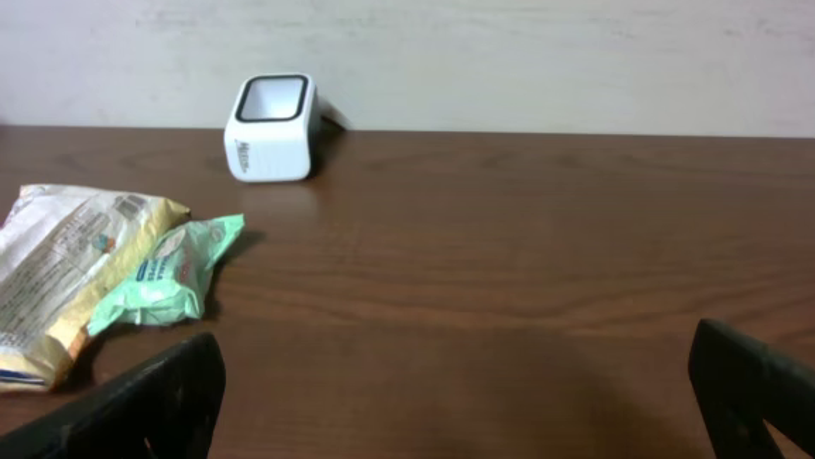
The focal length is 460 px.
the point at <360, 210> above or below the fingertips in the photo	above
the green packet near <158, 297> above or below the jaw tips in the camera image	above
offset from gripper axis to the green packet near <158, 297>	19 cm to the left, 11 cm down
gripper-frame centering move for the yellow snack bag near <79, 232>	27 cm to the left, 9 cm down
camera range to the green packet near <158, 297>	30 cm
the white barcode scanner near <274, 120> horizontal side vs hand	left
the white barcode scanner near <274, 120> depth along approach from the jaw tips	40 cm
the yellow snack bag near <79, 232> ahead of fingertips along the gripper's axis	22 cm
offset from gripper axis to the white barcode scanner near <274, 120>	18 cm to the left, 5 cm down
